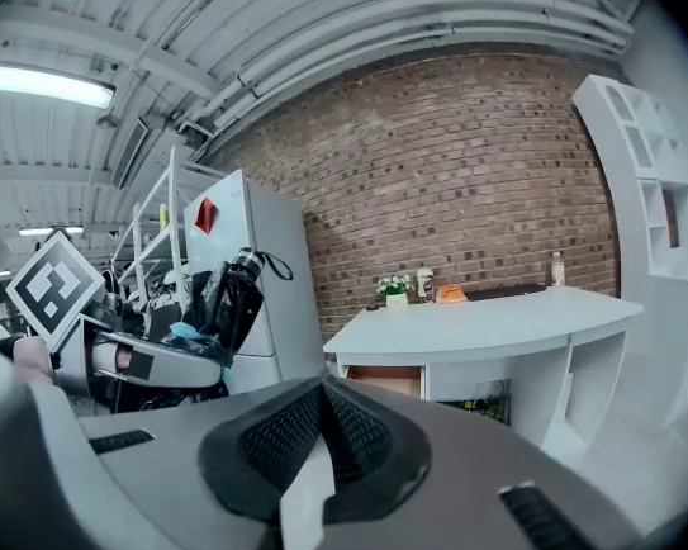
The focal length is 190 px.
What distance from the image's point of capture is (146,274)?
137.7 centimetres

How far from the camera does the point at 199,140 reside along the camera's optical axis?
1.418 m

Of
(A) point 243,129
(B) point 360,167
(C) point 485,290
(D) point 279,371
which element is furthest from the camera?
(A) point 243,129

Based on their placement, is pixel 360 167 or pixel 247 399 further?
pixel 360 167

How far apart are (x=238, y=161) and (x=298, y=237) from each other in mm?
1115

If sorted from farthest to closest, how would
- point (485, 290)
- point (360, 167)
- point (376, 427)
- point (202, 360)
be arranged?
1. point (360, 167)
2. point (485, 290)
3. point (202, 360)
4. point (376, 427)

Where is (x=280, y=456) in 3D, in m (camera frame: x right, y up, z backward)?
(-0.025, -0.079, -0.060)

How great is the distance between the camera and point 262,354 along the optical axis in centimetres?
76.2

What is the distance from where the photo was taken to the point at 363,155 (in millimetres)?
1121

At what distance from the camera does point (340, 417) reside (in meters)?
0.080

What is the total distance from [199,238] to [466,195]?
1.456m

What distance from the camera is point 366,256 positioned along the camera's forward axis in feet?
3.850

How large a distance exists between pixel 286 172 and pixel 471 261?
53.80 inches

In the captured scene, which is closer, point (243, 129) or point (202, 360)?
point (202, 360)

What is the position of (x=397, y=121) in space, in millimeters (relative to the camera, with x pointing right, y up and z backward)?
(356, 971, -1025)

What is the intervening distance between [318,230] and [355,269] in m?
0.365

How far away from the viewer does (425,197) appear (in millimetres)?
1032

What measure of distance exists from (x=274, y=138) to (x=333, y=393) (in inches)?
70.65

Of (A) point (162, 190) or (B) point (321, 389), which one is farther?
(A) point (162, 190)

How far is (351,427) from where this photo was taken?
0.238 feet

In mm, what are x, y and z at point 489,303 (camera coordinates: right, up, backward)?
(692, -129, -801)

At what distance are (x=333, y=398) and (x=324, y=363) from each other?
1284 millimetres

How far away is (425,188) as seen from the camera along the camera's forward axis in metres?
1.028
